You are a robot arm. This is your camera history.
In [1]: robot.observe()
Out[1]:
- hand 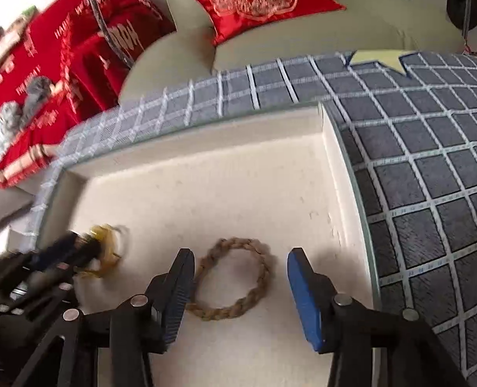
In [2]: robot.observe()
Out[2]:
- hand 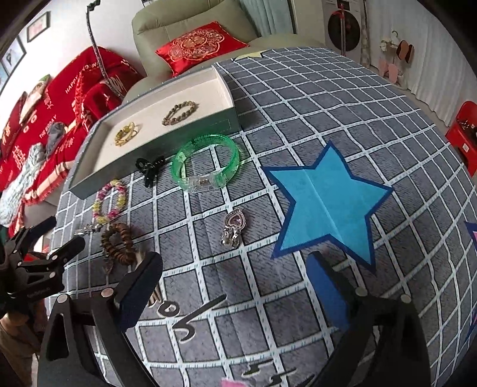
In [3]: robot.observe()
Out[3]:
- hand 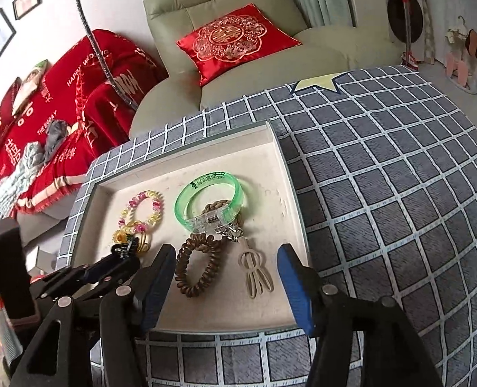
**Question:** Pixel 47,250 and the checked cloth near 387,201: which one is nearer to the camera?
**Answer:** The checked cloth near 387,201 is in front.

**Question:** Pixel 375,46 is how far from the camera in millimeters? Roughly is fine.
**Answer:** It's roughly 465 millimeters from the lens.

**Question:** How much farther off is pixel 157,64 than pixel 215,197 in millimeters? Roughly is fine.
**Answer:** That's about 1001 millimeters.

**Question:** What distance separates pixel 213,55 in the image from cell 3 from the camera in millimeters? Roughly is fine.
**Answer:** Depth: 676 millimeters.

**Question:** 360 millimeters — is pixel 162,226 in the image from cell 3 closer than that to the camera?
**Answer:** Yes.

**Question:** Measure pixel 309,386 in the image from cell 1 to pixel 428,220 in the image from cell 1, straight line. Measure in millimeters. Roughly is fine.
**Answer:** About 134 millimeters, straight-line.

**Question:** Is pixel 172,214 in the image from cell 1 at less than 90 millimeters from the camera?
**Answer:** No.

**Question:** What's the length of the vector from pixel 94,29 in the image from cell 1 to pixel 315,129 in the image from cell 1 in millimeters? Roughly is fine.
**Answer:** Approximately 1005 millimeters.

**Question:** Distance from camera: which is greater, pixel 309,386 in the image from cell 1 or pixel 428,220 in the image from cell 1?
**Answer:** Pixel 428,220 in the image from cell 1 is further.

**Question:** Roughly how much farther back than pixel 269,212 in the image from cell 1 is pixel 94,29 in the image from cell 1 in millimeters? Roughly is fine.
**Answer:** Roughly 496 millimeters.

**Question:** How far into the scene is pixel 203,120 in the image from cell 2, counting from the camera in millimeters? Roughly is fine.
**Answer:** About 187 millimeters from the camera.

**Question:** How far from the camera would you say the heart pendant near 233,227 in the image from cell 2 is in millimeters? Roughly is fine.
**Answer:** Roughly 153 millimeters from the viewpoint.

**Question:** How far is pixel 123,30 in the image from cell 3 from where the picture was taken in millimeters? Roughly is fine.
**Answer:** 1010 millimeters.

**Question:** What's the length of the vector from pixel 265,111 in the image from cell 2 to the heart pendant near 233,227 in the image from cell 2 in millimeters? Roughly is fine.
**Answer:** About 165 millimeters.

